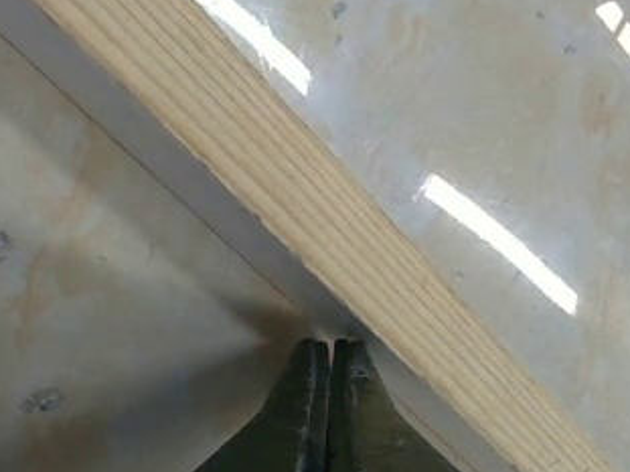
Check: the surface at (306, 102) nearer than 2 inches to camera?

Nope

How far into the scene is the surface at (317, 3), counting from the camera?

~5.7 inches

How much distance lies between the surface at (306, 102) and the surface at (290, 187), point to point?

~0.9 inches

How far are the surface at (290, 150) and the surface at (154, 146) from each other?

~0.8 inches

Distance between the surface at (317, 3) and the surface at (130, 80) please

~1.7 inches

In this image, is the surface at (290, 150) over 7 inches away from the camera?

Nope

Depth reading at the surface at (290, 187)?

~5.1 inches

